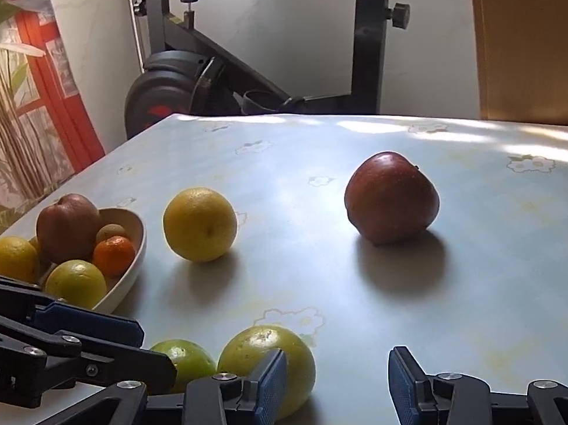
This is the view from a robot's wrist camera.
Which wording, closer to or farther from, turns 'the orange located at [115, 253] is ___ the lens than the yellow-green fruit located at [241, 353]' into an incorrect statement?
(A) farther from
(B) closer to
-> B
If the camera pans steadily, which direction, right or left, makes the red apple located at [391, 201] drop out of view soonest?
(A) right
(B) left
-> B
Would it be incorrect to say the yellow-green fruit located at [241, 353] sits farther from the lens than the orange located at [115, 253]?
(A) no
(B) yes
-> B
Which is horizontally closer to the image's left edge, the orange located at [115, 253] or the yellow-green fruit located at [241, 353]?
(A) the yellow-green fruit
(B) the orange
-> B
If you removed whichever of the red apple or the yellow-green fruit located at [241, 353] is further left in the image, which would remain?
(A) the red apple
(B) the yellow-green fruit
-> A
